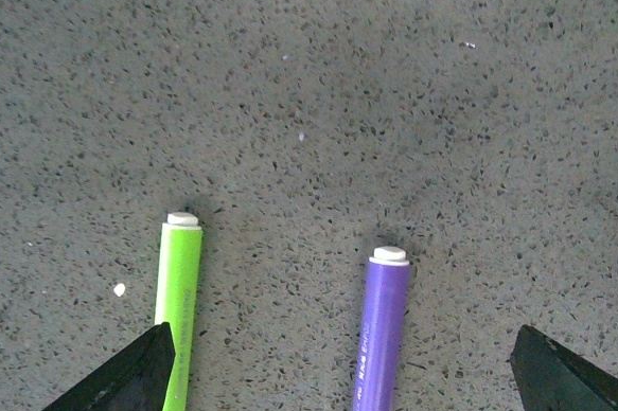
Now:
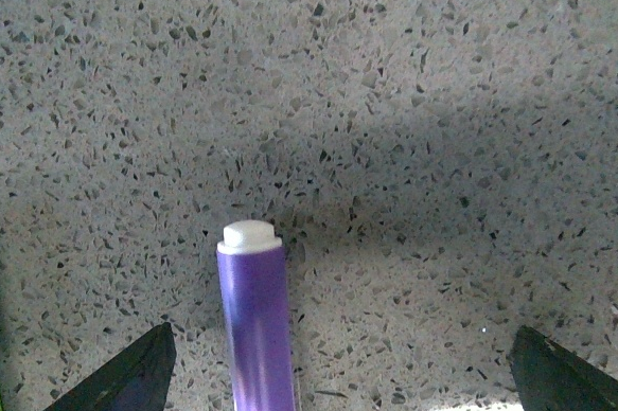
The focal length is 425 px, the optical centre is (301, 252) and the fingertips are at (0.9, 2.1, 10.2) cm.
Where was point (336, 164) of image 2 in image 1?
[446, 221]
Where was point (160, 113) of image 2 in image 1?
[343, 173]
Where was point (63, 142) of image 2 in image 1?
[277, 179]
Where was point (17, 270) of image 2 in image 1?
[224, 254]
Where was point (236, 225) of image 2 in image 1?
[384, 247]
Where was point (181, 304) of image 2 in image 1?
[330, 293]
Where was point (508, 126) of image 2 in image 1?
[551, 216]
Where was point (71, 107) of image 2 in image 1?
[287, 159]
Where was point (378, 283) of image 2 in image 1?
[459, 297]
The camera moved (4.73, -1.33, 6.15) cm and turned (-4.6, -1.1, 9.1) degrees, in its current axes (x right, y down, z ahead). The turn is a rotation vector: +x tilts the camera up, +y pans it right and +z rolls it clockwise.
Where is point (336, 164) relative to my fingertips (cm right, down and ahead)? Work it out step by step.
In image 1: (446, 221)
Lens distortion: small
Corrected for the turn = (446, 221) rotated by (4.6, 1.1, -9.1) degrees = (447, 163)
Parallax in x = 447 - 336 = 111 px
Pixels from centre = 447 - 301 = 146 px
Depth = (focal length × move right - pixels from centre × move ahead) / parallax = (425 × 4.73 - 146 × 6.15) / 111 = (2010.25 - 897.9) / 111 = 1112.35 / 111 = 10.0 cm
Right of the camera = (x - centre x) × depth / focal length = (336 - 301) × 10.0 / 425 = 0.8 cm
Down from the camera = (y - centre y) × depth / focal length = (164 - 252) × 10.0 / 425 = -2.1 cm
From the fingertips = (right, down, depth) - fingertips = (0.8, -2.1, 10.0) - (0.9, 2.1, 10.2) = (-0.1, -4.2, -0.2) cm
Would closing now pinch that exact spot? no
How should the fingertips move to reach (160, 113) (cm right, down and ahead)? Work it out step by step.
In image 1: (343, 173)
Lens distortion: small
Corrected for the turn = (343, 173) rotated by (4.6, 1.1, -9.1) degrees = (336, 131)
Parallax in x = 336 - 160 = 176 px
Pixels from centre = 336 - 301 = 35 px
Depth = (focal length × move right - pixels from centre × move ahead) / parallax = (425 × 4.73 - 35 × 6.15) / 176 = (2010.25 - 215.25) / 176 = 1795 / 176 = 10.2 cm
Right of the camera = (x - centre x) × depth / focal length = (160 - 301) × 10.2 / 425 = -3.4 cm
Down from the camera = (y - centre y) × depth / focal length = (113 - 252) × 10.2 / 425 = -3.3 cm
From the fingertips = (right, down, depth) - fingertips = (-3.4, -3.3, 10.2) - (0.9, 2.1, 10.2) = (-4.3, -5.4, 0.0) cm
Would closing now pinch that exact spot? no
